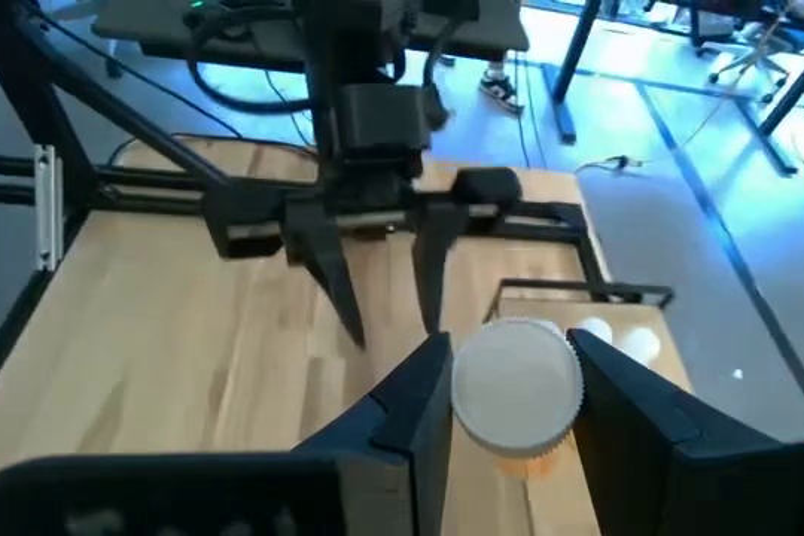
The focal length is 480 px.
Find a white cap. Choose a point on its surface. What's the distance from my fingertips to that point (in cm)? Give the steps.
Where the fingertips would meet: pixel (513, 350), depth ≈ 10.9 cm
White cap: pixel (518, 377), depth ≈ 9.2 cm
Forward = object depth − fingertip depth = 9.2 − 10.9 = -1.7 cm
Right of the fingertips ≈ -0.1 cm
Down from the fingertips ≈ 0.2 cm
Straight-line distance = √(forward² + right² + down²) = √((-1.7)² + (-0.1)² + 0.2²) = 1.7 cm
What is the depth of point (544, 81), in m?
2.840
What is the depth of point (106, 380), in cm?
52.1
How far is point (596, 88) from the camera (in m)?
2.924
